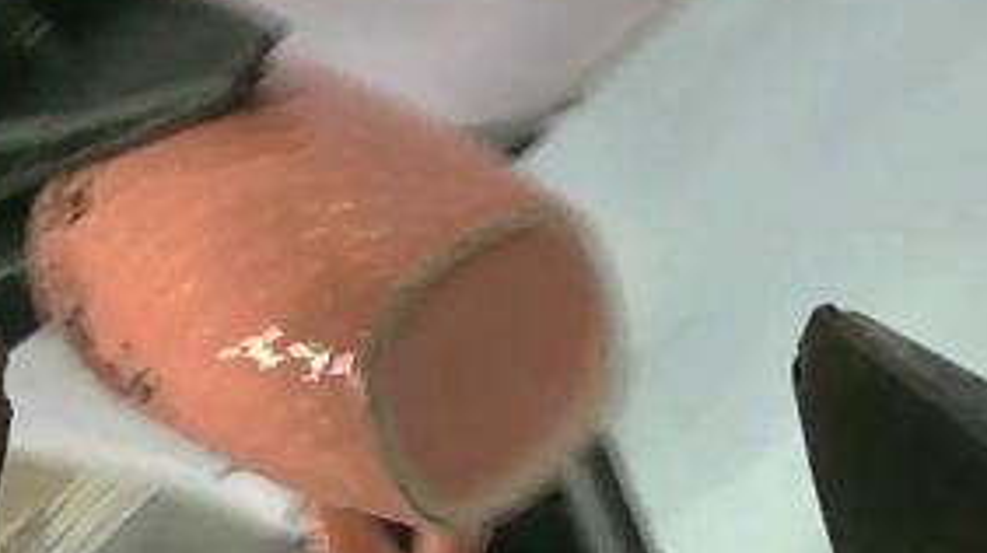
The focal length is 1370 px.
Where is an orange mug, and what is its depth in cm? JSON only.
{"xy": [309, 278], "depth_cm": 18.8}
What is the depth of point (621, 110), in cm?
82.0
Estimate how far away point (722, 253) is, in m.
0.711
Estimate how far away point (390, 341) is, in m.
0.179
